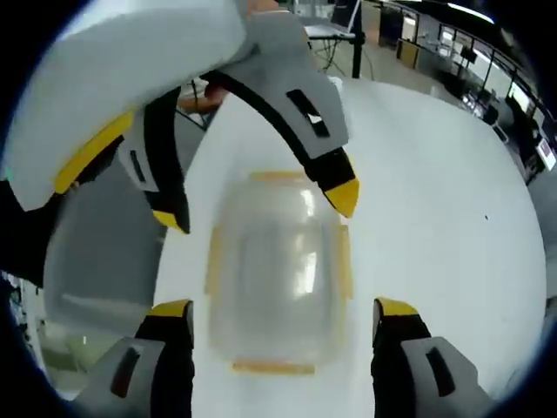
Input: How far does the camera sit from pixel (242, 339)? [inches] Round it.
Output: Pixel (242, 339) sits about 7 in away.
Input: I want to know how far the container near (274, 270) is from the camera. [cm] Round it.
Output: Around 21 cm.
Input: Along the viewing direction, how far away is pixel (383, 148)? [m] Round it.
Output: 0.28 m from the camera.
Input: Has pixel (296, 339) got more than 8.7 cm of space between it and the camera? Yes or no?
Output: yes
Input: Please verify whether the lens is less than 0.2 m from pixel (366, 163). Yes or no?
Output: no
